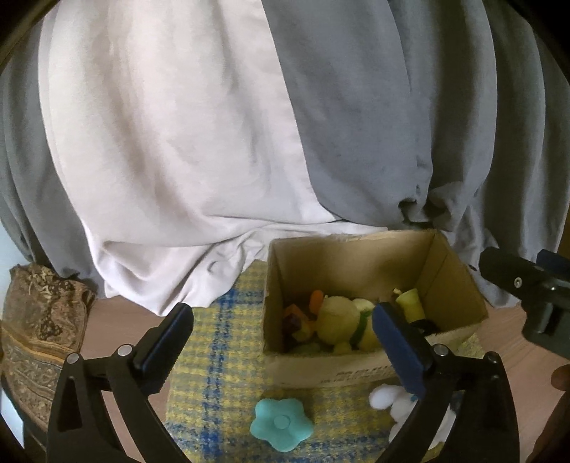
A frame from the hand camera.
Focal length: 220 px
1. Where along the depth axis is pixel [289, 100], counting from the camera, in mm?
295 mm
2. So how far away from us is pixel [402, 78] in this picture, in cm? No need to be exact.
19 cm
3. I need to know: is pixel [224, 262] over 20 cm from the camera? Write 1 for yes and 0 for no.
1
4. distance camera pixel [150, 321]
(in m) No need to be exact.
0.37 m
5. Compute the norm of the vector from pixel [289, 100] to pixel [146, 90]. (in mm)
220 mm
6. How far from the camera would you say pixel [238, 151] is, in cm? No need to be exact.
27 cm
